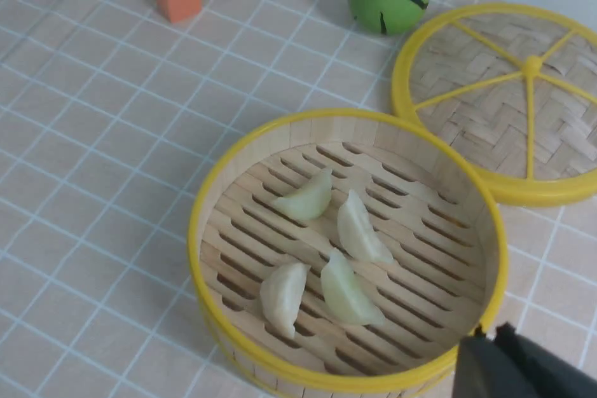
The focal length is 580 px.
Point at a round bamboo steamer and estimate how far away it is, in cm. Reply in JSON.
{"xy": [349, 367], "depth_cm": 37.7}
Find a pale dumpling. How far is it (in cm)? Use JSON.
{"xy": [285, 283], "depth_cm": 40.1}
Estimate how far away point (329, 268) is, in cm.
40.2
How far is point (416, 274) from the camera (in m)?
0.42
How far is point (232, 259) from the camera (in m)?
0.42
